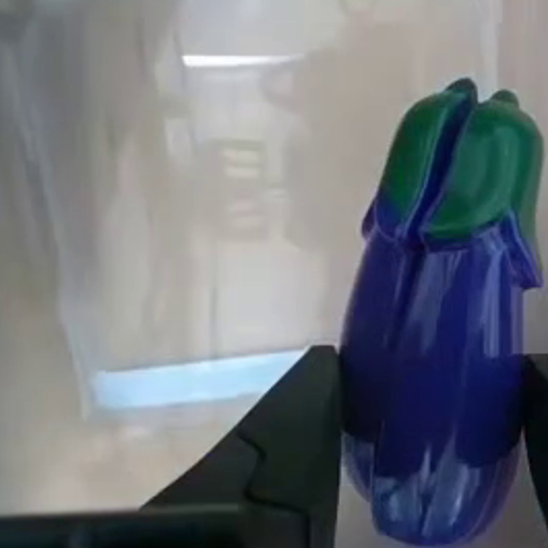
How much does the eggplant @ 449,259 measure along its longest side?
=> 71 mm.
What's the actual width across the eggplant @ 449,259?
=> 25 mm.
